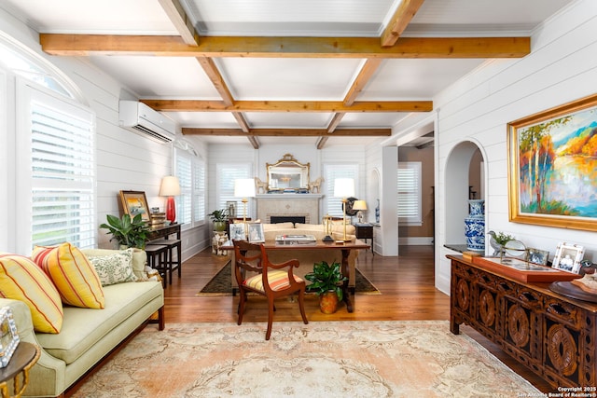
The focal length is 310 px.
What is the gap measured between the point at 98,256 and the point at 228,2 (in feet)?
7.89

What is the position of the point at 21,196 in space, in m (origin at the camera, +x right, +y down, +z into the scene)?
(-2.24, -0.02, 2.54)

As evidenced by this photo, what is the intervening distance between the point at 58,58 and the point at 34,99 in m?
0.54

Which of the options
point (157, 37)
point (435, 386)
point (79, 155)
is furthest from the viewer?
point (79, 155)

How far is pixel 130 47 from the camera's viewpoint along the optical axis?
2.69 metres

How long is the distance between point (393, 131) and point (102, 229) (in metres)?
5.19

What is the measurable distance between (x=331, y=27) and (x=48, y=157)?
274 cm

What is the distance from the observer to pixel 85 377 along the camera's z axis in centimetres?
203

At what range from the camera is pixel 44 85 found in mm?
2777

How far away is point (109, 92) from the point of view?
3.74m

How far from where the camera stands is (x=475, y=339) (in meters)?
2.83

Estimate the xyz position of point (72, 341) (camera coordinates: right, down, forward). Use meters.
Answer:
(-1.31, 0.82, 1.81)

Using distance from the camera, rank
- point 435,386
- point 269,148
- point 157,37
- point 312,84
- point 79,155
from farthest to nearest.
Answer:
point 269,148 > point 312,84 > point 79,155 > point 157,37 > point 435,386

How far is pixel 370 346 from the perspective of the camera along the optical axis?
8.85 feet

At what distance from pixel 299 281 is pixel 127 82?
10.7ft

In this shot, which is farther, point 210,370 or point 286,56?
point 286,56

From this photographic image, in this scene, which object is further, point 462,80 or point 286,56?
point 462,80

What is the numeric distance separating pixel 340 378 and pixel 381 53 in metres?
2.61

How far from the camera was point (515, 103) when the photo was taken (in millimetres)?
2916

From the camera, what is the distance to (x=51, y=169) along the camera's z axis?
2.86 m

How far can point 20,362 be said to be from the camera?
129cm

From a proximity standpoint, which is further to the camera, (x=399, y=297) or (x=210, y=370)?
(x=399, y=297)

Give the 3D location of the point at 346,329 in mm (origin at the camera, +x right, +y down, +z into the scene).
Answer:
(462, 1257, 3023)
